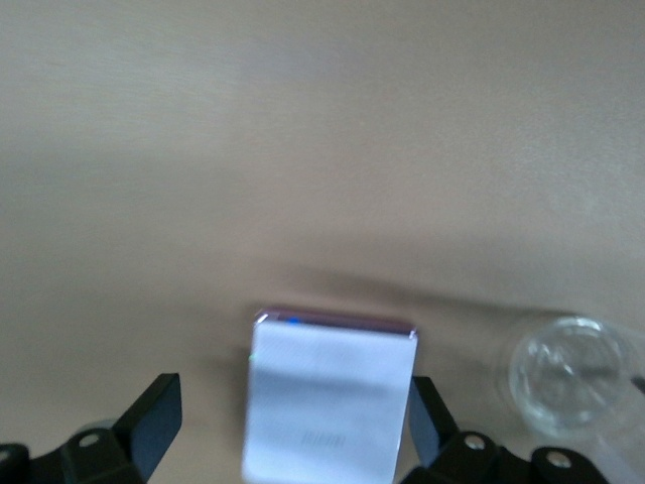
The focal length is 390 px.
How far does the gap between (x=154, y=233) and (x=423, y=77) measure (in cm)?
14.4

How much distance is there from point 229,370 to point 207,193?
0.091 metres

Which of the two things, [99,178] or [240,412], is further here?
[240,412]

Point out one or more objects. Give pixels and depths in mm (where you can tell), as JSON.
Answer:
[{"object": "clear glass", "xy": [568, 373]}, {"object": "phone", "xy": [328, 398], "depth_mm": 185}]

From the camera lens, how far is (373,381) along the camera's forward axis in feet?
0.602

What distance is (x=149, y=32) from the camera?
0.562ft

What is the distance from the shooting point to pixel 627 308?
0.186m

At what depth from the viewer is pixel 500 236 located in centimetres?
18.2

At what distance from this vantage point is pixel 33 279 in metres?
0.193

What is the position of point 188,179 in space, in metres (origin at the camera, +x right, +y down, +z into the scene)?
(-0.064, -0.030, 0.182)

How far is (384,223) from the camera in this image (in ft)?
0.600

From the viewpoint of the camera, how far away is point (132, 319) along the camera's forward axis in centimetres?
19.5

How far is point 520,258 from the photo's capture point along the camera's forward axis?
18.4 cm

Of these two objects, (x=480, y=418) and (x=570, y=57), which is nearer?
(x=570, y=57)

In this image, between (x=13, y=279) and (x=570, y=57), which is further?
(x=13, y=279)

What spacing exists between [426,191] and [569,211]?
67 mm

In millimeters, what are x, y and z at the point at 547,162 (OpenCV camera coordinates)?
(101, -37, 176)

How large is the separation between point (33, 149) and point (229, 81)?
0.099 meters
